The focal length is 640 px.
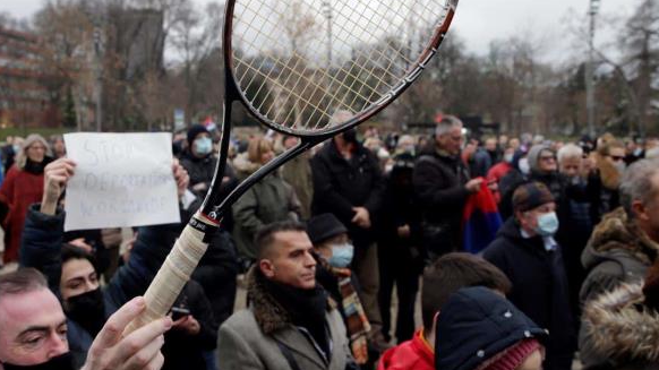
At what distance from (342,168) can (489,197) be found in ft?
4.68

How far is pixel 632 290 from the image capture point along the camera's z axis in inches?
112

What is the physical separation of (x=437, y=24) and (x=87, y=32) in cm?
3688

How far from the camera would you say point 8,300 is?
5.88 ft

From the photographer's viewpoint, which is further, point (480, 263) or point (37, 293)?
point (480, 263)

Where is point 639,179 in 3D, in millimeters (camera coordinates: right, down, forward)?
(1740, -35, 3831)

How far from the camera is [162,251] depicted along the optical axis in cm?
326

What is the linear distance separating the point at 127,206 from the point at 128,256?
3.86 ft

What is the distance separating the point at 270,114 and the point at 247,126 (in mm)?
27159

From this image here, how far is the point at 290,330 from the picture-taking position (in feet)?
10.0

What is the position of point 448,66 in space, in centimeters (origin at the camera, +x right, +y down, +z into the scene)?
(787, -793, 4352)

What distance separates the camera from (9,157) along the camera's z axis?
47.7 feet

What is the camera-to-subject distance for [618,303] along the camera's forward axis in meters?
2.76

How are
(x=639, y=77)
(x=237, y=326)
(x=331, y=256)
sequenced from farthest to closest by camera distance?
(x=639, y=77) > (x=331, y=256) > (x=237, y=326)

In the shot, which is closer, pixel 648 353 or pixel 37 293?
pixel 37 293

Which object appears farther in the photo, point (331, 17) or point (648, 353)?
point (648, 353)

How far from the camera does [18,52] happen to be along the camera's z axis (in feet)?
152

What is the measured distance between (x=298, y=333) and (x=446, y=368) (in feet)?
3.43

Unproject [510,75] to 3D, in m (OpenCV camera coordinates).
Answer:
(13.14, -8.08, 48.46)

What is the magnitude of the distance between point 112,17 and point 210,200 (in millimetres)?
48293

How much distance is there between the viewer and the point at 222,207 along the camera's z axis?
1418 mm

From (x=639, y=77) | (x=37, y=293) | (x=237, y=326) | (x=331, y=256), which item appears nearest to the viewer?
(x=37, y=293)

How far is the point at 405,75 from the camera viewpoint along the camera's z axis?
1.86 m
